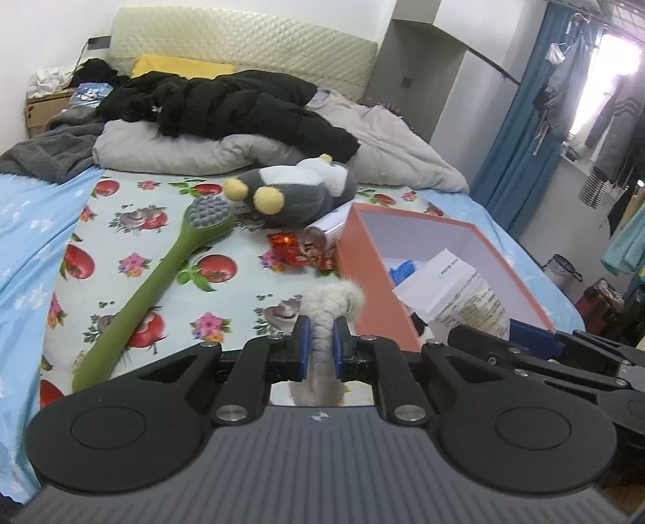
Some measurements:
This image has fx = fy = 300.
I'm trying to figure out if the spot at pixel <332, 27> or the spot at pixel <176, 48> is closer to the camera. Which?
spot at pixel <176, 48>
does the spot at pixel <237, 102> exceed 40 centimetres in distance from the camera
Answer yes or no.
yes
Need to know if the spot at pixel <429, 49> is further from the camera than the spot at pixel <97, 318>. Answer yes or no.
yes
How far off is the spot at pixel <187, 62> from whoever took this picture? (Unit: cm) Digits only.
143
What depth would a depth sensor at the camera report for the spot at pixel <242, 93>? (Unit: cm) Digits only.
75
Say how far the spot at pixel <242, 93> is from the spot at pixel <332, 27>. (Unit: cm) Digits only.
149
